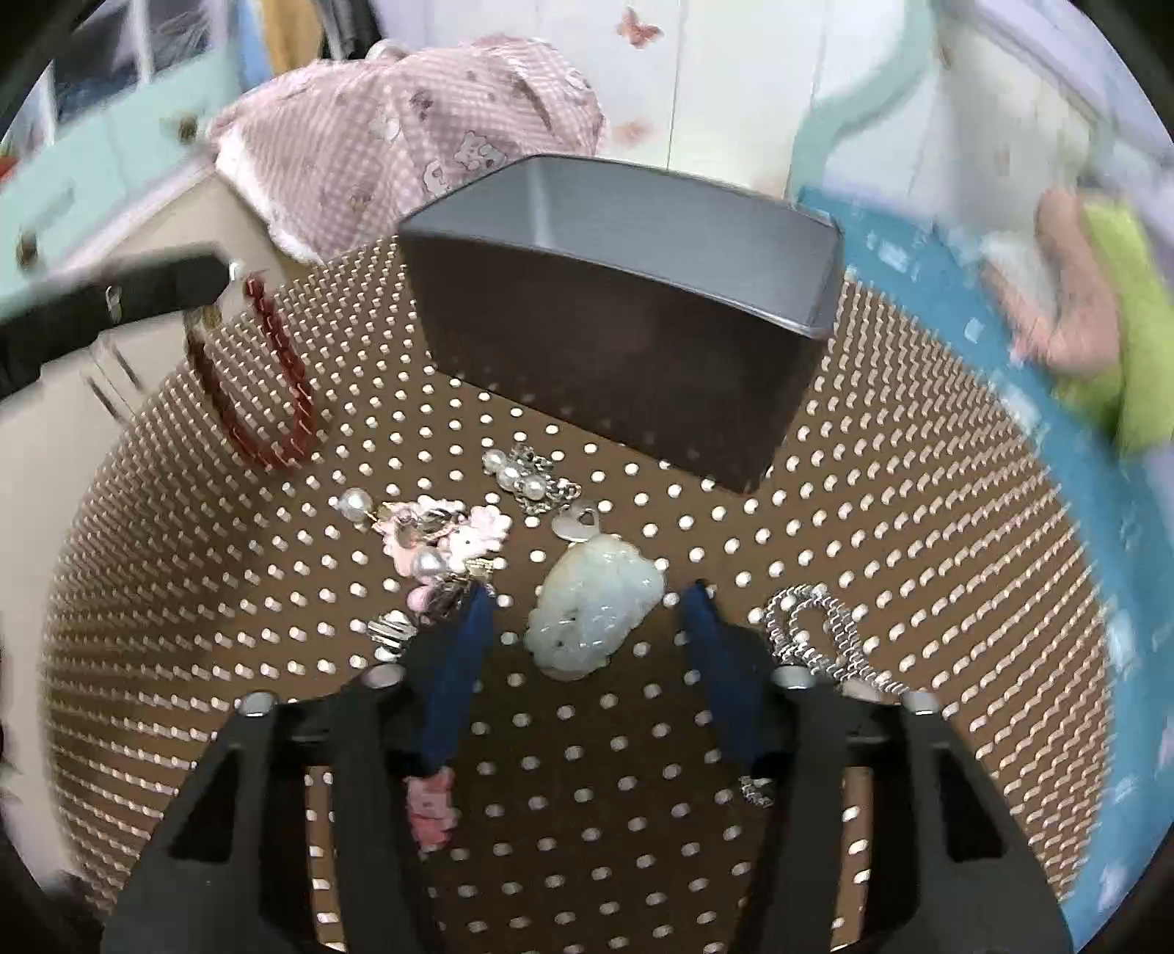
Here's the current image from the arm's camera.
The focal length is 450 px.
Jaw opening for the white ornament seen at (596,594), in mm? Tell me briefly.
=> Edge to edge, the white ornament seen at (596,594) spans 27 mm.
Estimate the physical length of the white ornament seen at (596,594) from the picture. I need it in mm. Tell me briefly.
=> The longest side of the white ornament seen at (596,594) is approximately 43 mm.
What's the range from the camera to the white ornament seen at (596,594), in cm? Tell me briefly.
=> The camera is separated from the white ornament seen at (596,594) by 12.0 cm.
